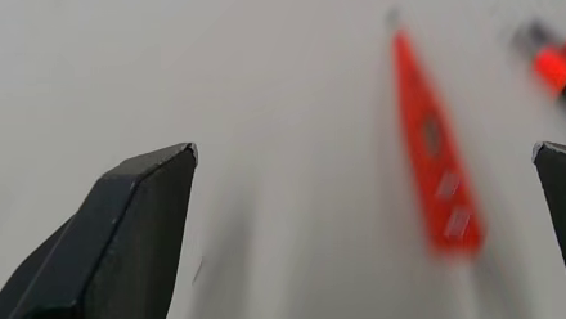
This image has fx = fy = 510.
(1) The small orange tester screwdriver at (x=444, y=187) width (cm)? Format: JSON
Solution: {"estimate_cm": 1.6}
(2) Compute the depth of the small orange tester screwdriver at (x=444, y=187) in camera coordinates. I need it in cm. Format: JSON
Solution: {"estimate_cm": 16.3}
